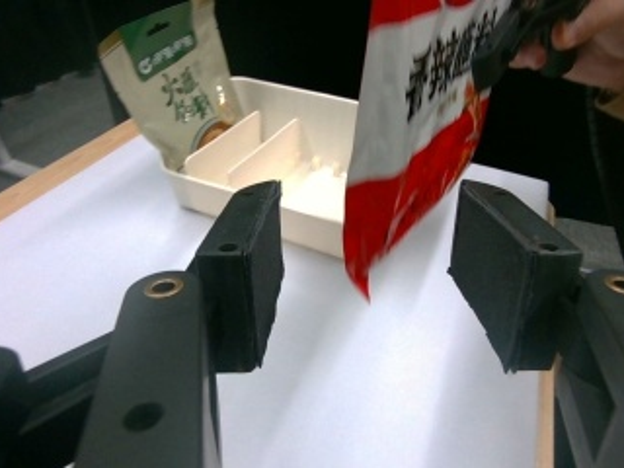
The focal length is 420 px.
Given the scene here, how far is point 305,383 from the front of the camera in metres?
0.298

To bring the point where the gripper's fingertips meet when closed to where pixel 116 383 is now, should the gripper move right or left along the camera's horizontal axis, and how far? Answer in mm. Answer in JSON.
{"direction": "left", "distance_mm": 38}

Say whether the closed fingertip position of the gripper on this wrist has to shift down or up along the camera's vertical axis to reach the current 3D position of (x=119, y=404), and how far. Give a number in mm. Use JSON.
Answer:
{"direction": "down", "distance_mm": 26}

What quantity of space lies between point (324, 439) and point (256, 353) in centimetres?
21.3

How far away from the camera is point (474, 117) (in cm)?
23.5

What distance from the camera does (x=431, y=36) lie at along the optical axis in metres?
0.169

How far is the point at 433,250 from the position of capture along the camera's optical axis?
39.6 centimetres

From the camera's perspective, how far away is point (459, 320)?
0.334 metres

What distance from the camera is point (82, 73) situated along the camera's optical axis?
7.853 ft

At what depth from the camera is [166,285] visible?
0.256ft

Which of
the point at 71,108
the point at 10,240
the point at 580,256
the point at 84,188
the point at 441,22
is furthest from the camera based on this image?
the point at 71,108

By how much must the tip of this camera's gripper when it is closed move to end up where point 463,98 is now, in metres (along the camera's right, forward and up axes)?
(0.067, 0.108, 0.066)

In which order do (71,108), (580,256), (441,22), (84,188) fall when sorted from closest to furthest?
(580,256) < (441,22) < (84,188) < (71,108)

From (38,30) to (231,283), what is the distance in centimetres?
263.7

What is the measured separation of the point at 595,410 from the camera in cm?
6.4

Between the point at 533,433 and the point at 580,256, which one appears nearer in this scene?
the point at 580,256

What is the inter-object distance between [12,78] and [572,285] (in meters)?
2.643

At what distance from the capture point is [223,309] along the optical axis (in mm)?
82

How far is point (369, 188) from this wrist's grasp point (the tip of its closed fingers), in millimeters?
82

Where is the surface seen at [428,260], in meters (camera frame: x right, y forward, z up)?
(0.108, 0.386, -0.024)

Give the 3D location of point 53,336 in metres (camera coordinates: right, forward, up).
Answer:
(-0.194, 0.332, -0.077)

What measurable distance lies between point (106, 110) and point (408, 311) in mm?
2209

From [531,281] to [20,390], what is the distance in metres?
0.084

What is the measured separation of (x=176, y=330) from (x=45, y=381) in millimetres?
22

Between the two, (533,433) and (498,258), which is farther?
(533,433)

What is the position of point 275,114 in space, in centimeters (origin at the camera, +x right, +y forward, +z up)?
(-3.9, 47.4, 13.3)

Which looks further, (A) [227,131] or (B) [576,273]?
(A) [227,131]
